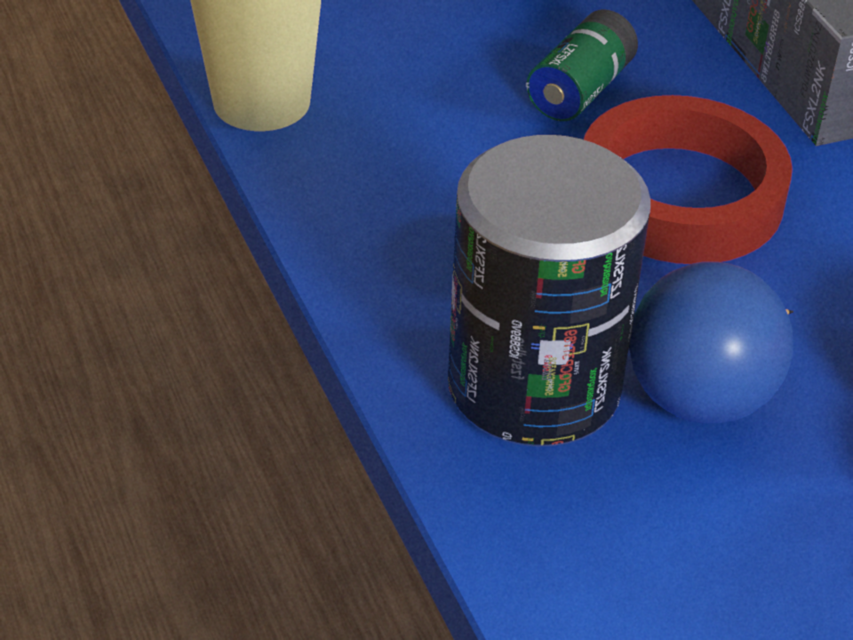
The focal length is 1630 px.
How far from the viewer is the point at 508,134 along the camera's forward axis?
82.5 cm

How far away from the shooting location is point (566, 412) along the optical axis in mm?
654

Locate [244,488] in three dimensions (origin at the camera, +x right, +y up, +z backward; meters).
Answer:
(-0.171, -0.159, -1.533)

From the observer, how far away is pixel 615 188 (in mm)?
620

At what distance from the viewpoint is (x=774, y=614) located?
2.010 ft

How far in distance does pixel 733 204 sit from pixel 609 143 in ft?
0.237

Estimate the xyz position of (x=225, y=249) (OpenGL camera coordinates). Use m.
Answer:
(-0.220, 0.077, -1.779)

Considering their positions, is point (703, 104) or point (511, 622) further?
point (703, 104)

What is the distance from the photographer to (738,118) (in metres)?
0.799

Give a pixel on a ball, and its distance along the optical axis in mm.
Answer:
(711,342), 637 mm

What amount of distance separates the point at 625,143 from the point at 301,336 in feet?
0.634

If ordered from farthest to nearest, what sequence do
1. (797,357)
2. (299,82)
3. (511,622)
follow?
(299,82) → (797,357) → (511,622)

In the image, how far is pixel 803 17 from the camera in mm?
807

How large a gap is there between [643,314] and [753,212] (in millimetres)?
117

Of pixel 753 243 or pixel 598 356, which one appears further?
pixel 753 243

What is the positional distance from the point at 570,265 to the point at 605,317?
0.037m

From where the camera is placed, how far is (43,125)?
1.932 meters

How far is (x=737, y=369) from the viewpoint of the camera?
63.9 centimetres
